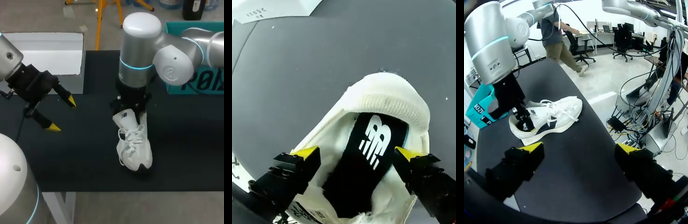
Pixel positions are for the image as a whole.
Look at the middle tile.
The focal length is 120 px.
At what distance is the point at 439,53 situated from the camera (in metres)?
0.137

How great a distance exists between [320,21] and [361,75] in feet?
0.453

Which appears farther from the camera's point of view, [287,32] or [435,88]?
[287,32]

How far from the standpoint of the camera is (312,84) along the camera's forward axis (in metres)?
0.175

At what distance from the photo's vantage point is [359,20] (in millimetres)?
159

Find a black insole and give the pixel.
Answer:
[365,158]

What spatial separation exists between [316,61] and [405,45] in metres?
0.147

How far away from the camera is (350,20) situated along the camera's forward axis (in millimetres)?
162

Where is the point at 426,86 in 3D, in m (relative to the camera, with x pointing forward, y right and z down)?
(0.146, 0.125, -0.039)

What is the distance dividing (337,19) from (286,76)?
0.446ft

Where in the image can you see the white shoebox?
(273,0)

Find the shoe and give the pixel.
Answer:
[389, 93]

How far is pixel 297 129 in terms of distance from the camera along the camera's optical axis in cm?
18.1

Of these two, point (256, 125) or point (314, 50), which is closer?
point (314, 50)

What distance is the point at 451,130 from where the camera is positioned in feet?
0.456

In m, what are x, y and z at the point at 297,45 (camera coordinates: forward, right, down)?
(0.179, -0.088, -0.118)

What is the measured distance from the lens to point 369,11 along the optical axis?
15.5cm

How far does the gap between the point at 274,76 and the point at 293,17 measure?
0.141 meters

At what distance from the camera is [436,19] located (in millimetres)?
131

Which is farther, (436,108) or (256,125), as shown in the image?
(256,125)
